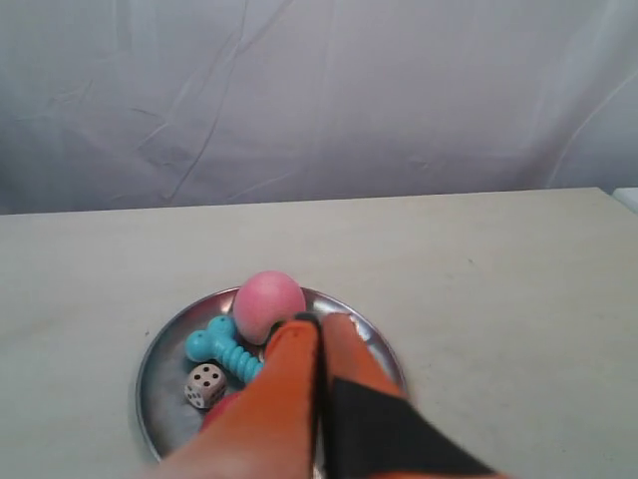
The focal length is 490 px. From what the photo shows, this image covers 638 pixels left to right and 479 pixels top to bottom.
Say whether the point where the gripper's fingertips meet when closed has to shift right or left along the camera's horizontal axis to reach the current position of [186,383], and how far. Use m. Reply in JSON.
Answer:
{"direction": "left", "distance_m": 0.121}

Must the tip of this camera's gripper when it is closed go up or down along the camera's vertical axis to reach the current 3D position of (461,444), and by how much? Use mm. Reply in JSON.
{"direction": "down", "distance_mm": 185}

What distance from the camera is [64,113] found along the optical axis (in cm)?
72.2

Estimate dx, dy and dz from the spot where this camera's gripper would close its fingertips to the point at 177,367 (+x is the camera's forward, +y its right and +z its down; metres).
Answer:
(0.367, -0.139, 0.116)

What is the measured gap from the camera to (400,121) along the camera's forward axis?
0.90 m

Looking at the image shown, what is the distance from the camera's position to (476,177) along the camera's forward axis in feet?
3.39

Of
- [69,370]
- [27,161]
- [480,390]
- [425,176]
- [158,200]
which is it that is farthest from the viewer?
[425,176]

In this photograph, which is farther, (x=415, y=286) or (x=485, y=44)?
(x=485, y=44)

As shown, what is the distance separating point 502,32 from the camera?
849mm

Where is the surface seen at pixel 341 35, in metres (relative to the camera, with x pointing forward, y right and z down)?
(0.770, 0.037, -0.284)

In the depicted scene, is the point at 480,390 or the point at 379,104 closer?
the point at 480,390

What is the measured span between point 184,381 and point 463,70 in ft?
2.27

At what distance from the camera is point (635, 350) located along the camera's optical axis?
0.63 m

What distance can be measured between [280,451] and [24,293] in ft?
1.86

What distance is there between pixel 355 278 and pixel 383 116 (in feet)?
1.17

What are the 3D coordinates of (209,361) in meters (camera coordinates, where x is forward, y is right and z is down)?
(0.497, -0.108, 0.145)

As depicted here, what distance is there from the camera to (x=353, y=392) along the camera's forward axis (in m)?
0.08

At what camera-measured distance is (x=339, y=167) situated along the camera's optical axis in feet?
3.01

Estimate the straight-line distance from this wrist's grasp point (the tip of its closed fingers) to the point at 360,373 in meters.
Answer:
0.03

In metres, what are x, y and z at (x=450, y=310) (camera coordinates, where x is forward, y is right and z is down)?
(0.629, 0.170, 0.119)

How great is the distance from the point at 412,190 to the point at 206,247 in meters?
0.50

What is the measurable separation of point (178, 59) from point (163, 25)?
1.97 inches

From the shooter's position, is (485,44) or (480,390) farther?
(485,44)

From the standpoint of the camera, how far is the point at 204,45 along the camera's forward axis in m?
0.72

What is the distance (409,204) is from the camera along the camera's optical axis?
84.0 cm

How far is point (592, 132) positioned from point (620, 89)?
0.10 meters

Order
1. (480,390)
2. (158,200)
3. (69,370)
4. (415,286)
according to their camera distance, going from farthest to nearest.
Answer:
(158,200) > (415,286) > (480,390) > (69,370)
